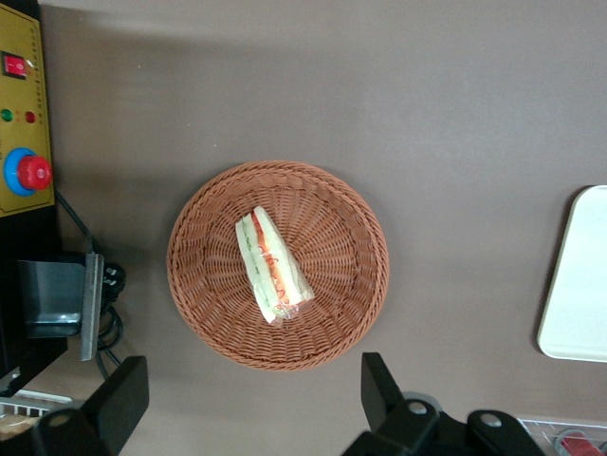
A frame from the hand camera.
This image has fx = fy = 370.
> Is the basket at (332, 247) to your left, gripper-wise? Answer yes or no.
No.
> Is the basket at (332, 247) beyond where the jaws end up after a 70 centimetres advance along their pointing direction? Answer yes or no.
No.
